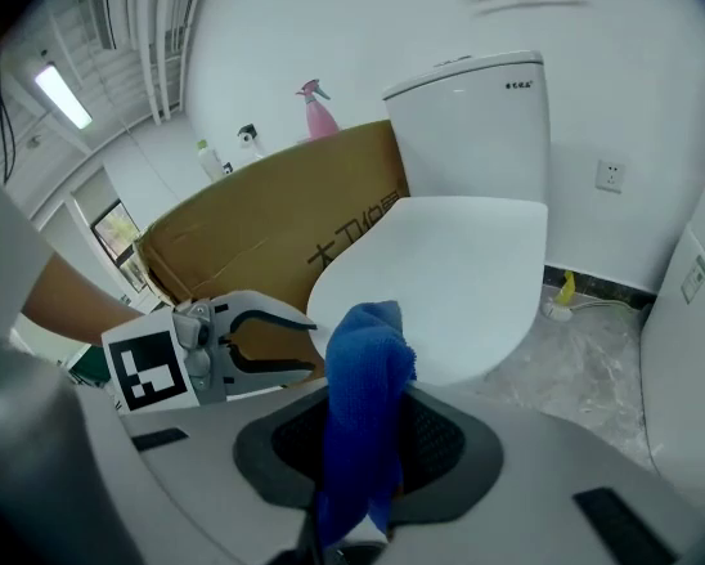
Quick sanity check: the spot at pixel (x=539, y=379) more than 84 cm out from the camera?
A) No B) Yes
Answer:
A) No
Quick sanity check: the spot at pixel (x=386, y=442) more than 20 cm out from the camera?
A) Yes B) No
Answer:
B) No
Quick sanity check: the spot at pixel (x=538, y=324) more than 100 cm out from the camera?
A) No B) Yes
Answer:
A) No
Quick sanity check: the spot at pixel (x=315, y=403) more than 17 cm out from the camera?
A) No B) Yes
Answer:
A) No
